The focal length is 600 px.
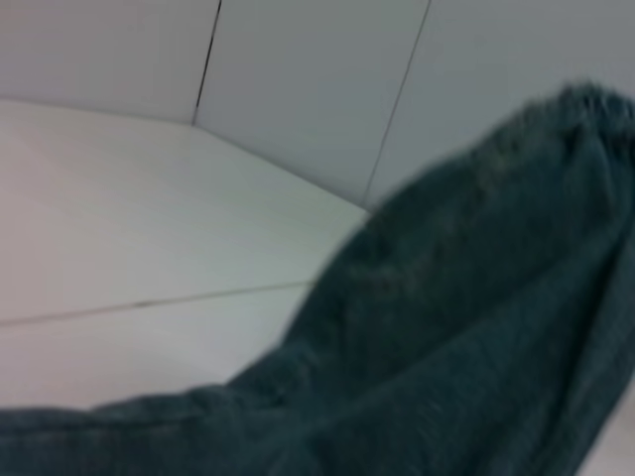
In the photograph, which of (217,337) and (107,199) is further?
(107,199)

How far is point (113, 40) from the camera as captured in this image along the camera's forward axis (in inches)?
33.88

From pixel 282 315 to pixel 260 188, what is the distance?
0.361 m

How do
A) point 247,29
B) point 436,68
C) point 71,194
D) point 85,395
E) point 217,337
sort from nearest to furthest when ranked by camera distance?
point 85,395, point 217,337, point 71,194, point 436,68, point 247,29

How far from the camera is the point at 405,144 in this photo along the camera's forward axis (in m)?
0.805

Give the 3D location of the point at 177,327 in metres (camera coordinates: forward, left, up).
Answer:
(0.380, 0.084, -0.054)

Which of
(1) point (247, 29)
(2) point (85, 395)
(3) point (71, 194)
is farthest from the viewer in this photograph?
(1) point (247, 29)

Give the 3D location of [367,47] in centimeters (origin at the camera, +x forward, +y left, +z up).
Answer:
(83.0, -7.8, 26.6)

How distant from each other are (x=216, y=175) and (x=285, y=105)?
20.9 centimetres

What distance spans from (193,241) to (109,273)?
0.113 metres

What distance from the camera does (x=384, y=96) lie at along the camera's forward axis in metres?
0.819

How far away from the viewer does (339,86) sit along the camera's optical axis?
86.4 cm

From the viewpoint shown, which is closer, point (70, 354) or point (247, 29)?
point (70, 354)

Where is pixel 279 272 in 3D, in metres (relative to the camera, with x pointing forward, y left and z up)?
(0.520, 0.027, -0.027)

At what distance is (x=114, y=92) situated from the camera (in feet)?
2.963

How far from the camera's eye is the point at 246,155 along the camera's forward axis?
3.150 ft

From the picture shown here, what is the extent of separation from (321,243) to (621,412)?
31.1cm

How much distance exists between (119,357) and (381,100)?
1.934 ft

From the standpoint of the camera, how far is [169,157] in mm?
796

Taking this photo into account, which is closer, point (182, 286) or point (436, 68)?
point (182, 286)

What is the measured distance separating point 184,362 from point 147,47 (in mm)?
687

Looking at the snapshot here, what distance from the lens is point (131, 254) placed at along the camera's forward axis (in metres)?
0.466

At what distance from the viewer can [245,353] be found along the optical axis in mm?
374
